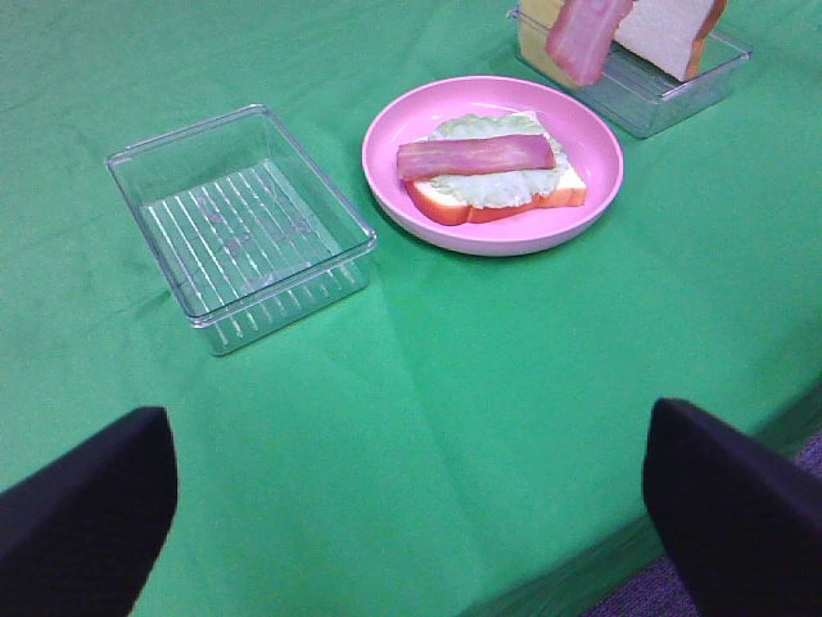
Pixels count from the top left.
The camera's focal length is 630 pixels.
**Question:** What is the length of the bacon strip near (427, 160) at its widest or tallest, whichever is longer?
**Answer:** 5 inches

